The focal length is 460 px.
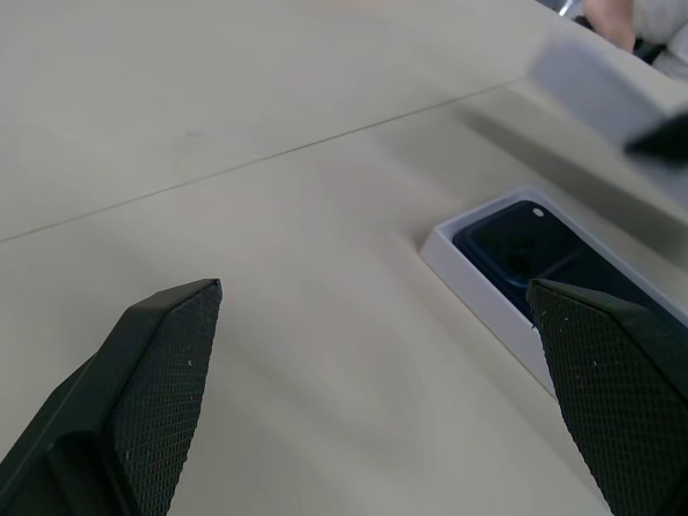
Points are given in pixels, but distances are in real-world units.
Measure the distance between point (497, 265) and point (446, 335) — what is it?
42mm

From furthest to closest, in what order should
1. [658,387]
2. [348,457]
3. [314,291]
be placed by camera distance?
[314,291], [348,457], [658,387]

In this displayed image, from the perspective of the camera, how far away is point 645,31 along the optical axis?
0.914 meters

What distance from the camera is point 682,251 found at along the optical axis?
288 millimetres

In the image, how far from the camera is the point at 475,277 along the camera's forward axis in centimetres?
20.8

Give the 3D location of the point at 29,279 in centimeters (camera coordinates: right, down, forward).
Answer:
(-11.8, 0.8, 16.6)

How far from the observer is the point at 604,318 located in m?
0.076

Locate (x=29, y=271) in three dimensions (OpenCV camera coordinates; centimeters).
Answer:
(-12.0, 0.5, 16.8)

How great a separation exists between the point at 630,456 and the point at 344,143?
232 mm

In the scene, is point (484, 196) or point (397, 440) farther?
point (484, 196)

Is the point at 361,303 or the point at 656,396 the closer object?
the point at 656,396

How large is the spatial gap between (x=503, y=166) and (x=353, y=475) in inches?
8.93

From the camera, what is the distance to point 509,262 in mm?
214

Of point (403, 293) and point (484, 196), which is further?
point (484, 196)

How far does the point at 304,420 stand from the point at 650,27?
110.6cm

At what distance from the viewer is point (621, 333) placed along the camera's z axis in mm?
71

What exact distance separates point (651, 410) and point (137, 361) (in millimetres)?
73

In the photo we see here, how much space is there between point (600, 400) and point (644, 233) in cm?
26.6

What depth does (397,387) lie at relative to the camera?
176 mm

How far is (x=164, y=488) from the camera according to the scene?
0.226 ft

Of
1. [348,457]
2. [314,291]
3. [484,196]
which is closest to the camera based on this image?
[348,457]

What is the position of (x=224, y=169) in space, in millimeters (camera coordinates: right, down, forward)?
(-61, -45, 232)

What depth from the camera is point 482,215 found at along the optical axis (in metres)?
0.236
